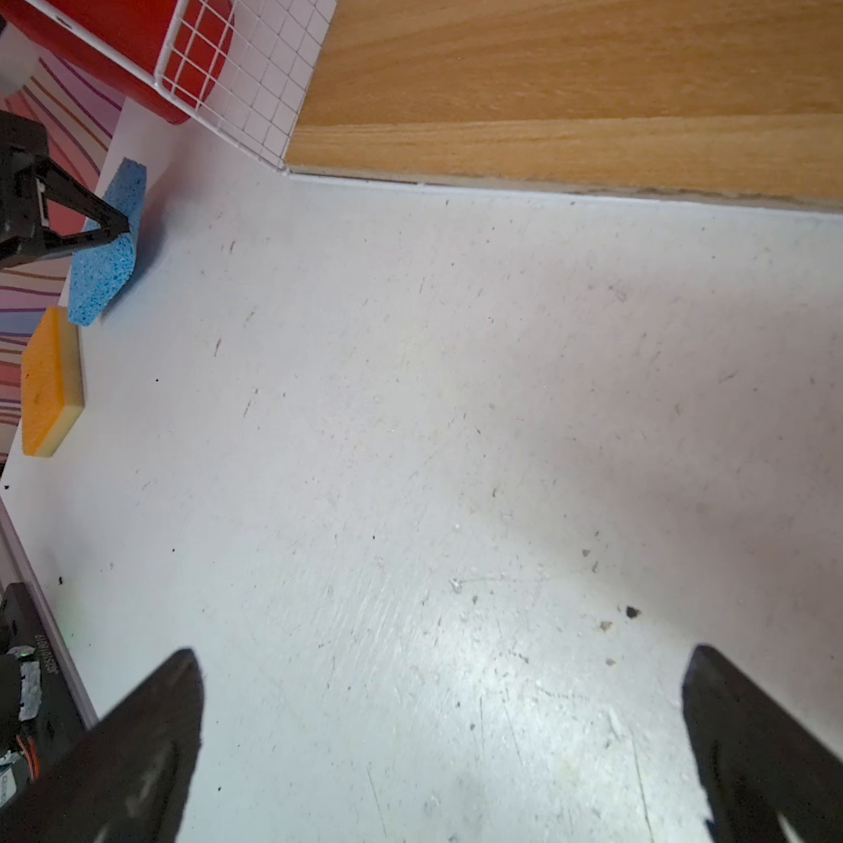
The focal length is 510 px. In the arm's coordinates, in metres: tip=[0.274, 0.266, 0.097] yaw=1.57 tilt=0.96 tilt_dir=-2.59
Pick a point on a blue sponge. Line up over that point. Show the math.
Blue sponge: pixel (100, 272)
Where the gripper would land: (591, 624)
Error right in the picture: about -0.377 m
Error up in the picture: about 0.228 m
Picture right, in the arm's axes = (cos(yaw), sin(yaw)) = (cos(1.57), sin(1.57)) = (0.001, 1.000)
Picture up, in the arm's axes = (-sin(yaw), cos(yaw)) = (-1.000, 0.001)
Move = error right * picture right + error up * picture up = -0.377 * (0.001, 1.000) + 0.228 * (-1.000, 0.001) = (-0.228, -0.377) m
Goal = tip + move = (0.274, 0.266) + (-0.228, -0.377) = (0.046, -0.111) m
Length of the move = sqrt((-0.228)^2 + (-0.377)^2) = 0.441 m
Lined up before moving (within 0.02 m)? 0.441 >= 0.02, so no
